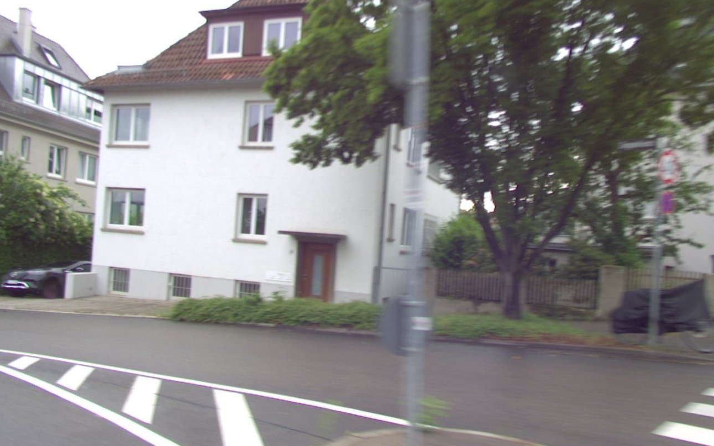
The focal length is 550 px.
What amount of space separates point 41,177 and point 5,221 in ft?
20.3

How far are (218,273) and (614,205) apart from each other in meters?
13.2

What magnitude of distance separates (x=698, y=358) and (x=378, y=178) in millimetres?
10098

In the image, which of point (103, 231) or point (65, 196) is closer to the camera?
point (103, 231)

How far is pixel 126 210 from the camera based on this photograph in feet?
66.9

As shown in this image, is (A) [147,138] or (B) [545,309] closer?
(B) [545,309]

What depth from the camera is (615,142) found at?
10.5 m

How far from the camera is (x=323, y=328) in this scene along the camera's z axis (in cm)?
1257

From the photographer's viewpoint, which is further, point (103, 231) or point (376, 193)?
point (103, 231)

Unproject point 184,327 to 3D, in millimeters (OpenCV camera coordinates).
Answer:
(-4473, 2658, 14479)

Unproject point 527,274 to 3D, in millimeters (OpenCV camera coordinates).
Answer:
(3591, 1066, 11420)

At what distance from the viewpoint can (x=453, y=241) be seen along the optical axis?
19.0m

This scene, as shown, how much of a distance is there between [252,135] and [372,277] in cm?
670

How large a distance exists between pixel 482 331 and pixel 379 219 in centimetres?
684

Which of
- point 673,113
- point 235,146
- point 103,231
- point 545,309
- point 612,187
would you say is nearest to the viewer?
point 673,113

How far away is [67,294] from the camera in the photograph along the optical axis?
19.6 m

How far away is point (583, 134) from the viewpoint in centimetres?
1117

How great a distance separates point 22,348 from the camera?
30.4 feet

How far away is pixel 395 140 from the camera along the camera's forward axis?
18247 millimetres

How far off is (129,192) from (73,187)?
33.7 feet

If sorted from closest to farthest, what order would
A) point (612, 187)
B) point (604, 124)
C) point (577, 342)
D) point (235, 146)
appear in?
1. point (577, 342)
2. point (604, 124)
3. point (612, 187)
4. point (235, 146)

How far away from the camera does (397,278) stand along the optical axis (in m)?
18.8

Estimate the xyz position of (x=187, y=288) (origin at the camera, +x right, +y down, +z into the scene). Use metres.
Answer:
(-5.79, 2.20, 19.10)
